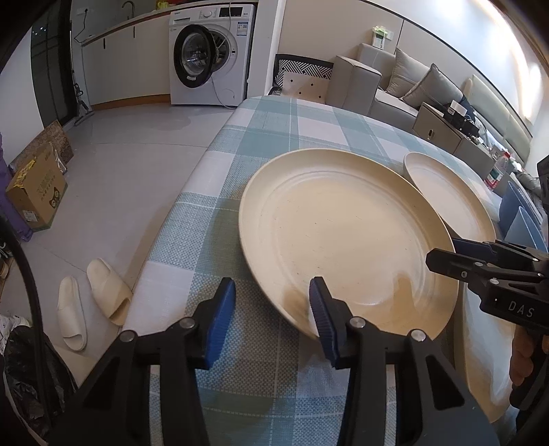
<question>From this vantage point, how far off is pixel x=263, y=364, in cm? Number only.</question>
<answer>10.4</answer>
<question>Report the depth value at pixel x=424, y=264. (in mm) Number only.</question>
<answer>155</answer>
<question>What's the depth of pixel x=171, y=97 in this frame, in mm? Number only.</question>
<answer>1278</answer>
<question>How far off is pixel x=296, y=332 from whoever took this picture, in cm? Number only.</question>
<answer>11.9</answer>
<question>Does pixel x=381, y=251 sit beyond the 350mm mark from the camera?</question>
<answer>No</answer>
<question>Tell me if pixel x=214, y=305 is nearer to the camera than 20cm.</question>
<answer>Yes</answer>
